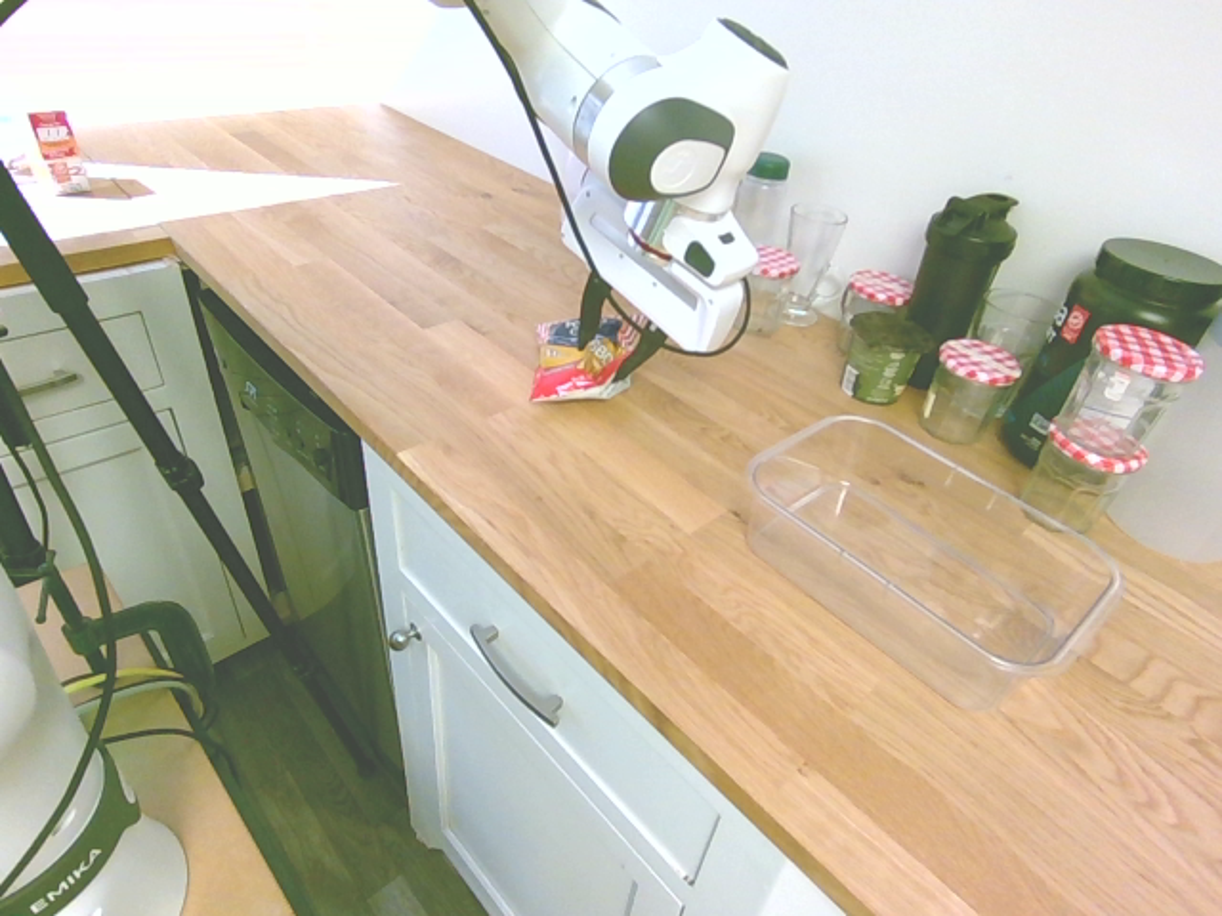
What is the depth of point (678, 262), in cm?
65.3
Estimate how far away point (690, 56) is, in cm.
54.0
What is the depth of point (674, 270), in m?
0.66
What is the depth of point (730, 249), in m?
0.65
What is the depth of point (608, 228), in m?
0.71
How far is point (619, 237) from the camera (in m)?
0.71
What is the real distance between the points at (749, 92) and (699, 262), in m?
0.14
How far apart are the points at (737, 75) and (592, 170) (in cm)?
12.7
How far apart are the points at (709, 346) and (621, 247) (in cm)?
12.9
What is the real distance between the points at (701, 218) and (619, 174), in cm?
11.9
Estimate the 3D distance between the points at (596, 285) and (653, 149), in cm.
23.7
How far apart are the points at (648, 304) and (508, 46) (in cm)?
25.3
